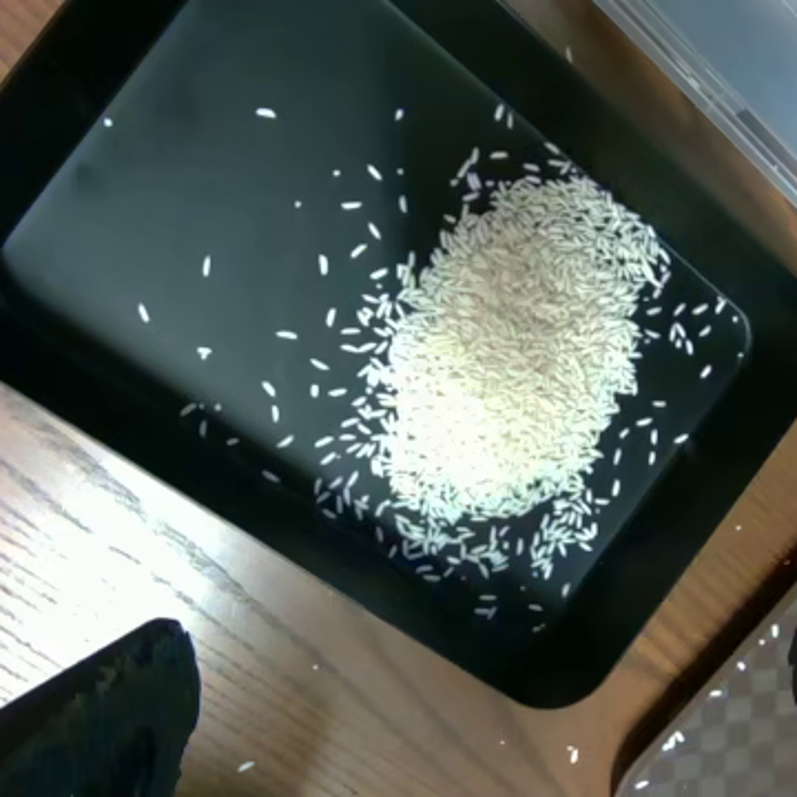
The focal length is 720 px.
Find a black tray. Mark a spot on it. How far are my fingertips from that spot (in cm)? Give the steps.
Where the fingertips would meet: at (483, 655), depth: about 9.5 cm
Black tray: at (21, 222), depth: about 24.0 cm
Forward = object depth - fingertip depth = 24.0 - 9.5 = 14.5 cm
Right of the fingertips: about -15.8 cm
Down from the fingertips: about -9.4 cm
Distance = sqrt(forward^2 + right^2 + down^2) = sqrt(14.5^2 + (-15.8)^2 + (-9.4)^2) = 23.4 cm
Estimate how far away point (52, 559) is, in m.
0.260
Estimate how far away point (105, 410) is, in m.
0.247
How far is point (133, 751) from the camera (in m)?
0.086
